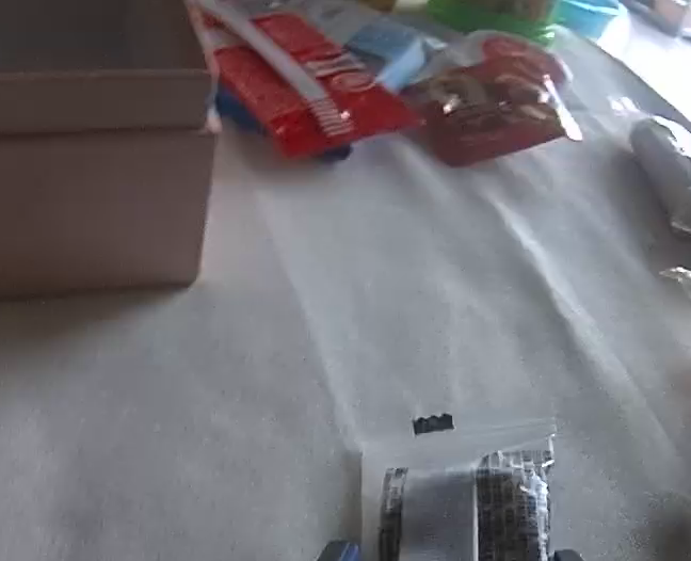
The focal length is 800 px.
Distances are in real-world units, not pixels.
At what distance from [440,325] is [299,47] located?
0.504 ft

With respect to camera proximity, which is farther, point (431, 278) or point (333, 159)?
point (333, 159)

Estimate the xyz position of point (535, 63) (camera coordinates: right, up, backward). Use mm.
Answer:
(94, 112, -387)

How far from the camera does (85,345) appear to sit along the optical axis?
0.666ft

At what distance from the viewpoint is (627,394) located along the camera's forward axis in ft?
0.755

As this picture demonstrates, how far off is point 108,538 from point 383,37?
0.291 m

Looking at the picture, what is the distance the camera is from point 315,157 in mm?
309

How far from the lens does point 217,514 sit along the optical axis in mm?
169

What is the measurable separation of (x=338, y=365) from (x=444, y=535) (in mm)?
79

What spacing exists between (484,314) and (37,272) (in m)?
0.135

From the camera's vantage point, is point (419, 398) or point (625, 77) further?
point (625, 77)

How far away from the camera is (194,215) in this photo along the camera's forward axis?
216mm

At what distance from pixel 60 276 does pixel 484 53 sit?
277mm

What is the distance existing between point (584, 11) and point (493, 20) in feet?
6.877

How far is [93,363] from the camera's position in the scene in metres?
0.198

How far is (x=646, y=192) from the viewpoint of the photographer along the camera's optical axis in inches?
13.88

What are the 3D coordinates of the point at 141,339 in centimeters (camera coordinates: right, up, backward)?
(-5.5, -1.5, -20.9)

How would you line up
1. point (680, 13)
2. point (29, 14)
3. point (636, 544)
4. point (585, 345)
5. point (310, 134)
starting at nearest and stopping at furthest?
point (636, 544) → point (585, 345) → point (310, 134) → point (29, 14) → point (680, 13)

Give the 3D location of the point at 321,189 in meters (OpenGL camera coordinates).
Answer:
(-0.009, 0.033, -0.290)

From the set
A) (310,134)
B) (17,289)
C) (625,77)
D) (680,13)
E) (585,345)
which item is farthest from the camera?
(680,13)

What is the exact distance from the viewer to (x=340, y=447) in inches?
7.56

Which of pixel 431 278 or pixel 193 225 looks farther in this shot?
pixel 431 278

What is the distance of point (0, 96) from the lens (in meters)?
0.175
